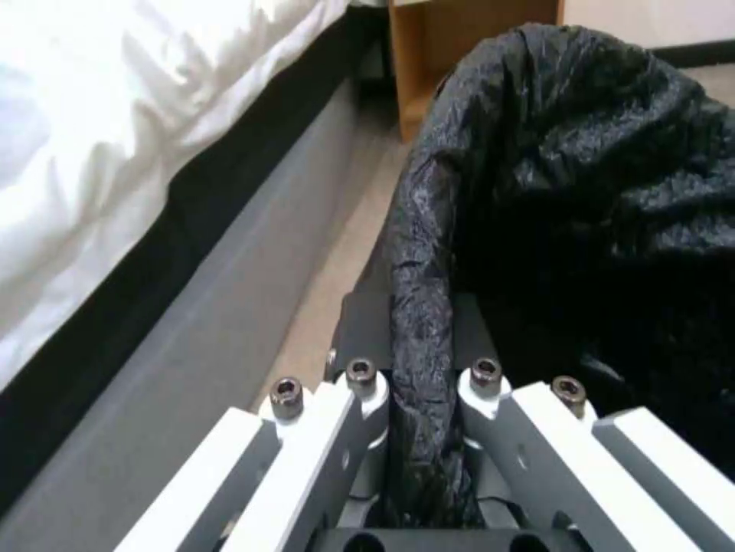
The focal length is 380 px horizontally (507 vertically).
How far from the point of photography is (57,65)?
0.300 metres

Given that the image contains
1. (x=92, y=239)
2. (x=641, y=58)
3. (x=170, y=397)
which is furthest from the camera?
(x=170, y=397)

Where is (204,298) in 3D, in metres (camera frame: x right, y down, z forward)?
(-0.222, 0.020, 0.505)

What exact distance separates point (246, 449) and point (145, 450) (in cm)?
45.1

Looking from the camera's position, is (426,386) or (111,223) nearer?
(426,386)

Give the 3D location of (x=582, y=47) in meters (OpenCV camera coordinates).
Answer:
(0.080, -0.065, 0.139)

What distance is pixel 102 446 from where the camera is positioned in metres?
0.396

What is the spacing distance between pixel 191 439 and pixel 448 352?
1.640ft

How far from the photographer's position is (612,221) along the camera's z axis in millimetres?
166

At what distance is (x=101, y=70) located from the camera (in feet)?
1.070

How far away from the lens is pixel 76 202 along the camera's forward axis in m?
0.321

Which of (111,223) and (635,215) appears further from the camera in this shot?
(111,223)

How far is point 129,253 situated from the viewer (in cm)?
41.1

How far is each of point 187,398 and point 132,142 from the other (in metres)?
0.253

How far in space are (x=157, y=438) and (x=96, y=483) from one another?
7.0 cm

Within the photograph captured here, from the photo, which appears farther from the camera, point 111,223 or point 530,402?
point 111,223

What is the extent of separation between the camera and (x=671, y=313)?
0.175m

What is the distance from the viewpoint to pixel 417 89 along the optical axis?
1128mm

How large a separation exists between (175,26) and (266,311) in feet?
1.094

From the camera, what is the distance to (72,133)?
1.017 feet

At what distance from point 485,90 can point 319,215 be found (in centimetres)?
69.9

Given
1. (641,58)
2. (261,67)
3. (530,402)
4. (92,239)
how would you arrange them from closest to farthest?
(530,402) → (641,58) → (92,239) → (261,67)

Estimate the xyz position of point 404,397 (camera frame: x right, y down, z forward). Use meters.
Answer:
(0.009, 0.023, 0.096)
